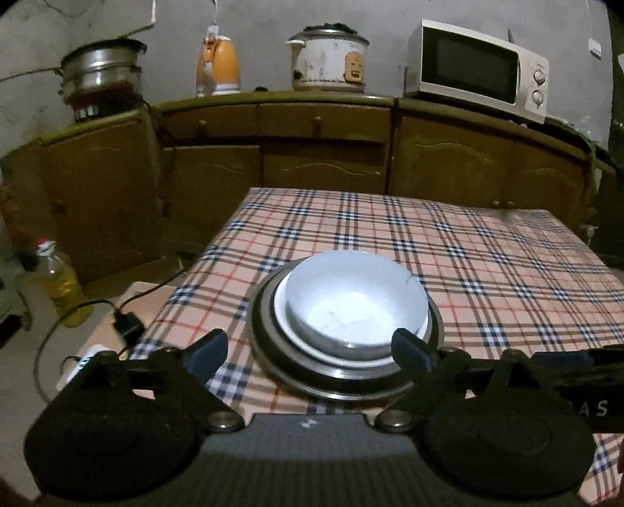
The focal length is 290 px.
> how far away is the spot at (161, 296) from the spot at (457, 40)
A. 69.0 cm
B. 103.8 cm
B.
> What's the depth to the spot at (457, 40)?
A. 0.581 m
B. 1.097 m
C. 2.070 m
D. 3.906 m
A.
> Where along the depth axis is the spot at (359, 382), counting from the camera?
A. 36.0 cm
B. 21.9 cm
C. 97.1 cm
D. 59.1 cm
B.
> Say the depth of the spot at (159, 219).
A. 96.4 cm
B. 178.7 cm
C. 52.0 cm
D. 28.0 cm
A.
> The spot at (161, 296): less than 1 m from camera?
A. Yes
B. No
A.
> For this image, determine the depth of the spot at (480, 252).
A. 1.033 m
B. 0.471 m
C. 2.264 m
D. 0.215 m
B.
